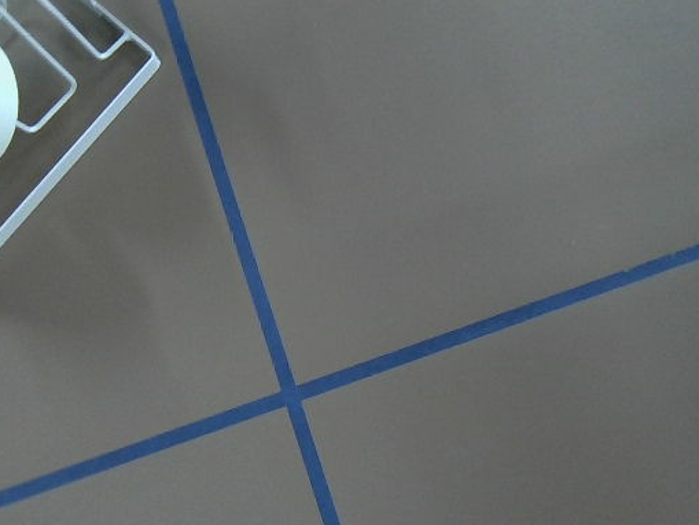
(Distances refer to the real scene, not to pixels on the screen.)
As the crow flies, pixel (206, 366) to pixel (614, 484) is 271 millimetres.
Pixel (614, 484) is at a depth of 401 millimetres.
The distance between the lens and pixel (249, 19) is 441 millimetres.
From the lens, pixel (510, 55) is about 439 millimetres away.
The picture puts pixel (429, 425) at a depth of 406 millimetres.
